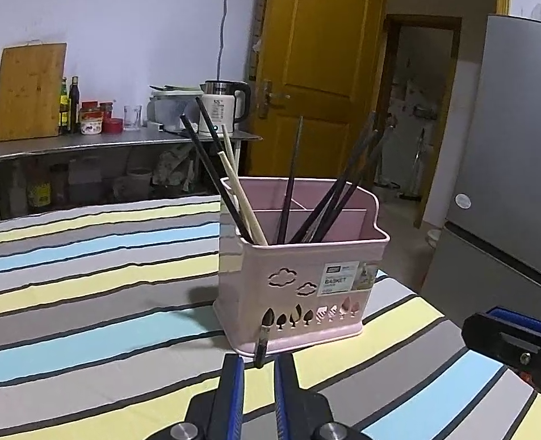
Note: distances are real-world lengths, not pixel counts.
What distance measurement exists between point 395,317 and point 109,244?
393 mm

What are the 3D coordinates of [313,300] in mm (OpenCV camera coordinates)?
(39, 72, 307)

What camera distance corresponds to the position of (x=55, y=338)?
0.274 m

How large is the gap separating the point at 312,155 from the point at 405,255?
1.086 meters

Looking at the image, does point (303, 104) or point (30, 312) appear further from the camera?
point (303, 104)

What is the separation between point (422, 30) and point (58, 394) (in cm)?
375.8

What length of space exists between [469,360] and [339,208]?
0.227 metres

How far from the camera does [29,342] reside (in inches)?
10.26

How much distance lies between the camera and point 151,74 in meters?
1.561

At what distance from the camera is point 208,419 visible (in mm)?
79

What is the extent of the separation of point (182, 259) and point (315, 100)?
1518 mm

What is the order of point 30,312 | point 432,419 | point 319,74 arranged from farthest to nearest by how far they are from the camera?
point 319,74, point 30,312, point 432,419

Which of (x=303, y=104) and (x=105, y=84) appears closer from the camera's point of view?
(x=105, y=84)

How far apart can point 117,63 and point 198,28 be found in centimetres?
45.6

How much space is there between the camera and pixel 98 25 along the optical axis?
1311mm

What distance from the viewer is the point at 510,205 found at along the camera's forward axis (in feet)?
2.987

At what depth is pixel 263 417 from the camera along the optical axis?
0.762 feet

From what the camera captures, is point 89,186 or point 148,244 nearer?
point 148,244

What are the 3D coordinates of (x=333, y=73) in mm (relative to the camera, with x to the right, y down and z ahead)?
(340, -806, 1764)

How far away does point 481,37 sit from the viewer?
2.243 m

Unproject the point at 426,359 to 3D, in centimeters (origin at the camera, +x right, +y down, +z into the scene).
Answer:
(16.4, 13.9, 31.5)

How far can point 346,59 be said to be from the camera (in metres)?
1.779

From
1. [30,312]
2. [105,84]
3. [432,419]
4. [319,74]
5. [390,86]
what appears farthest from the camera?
[390,86]
